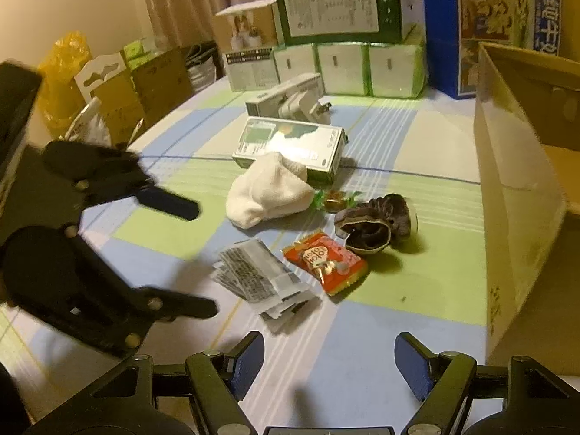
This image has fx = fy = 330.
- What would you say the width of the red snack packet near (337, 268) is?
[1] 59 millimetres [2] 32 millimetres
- 2
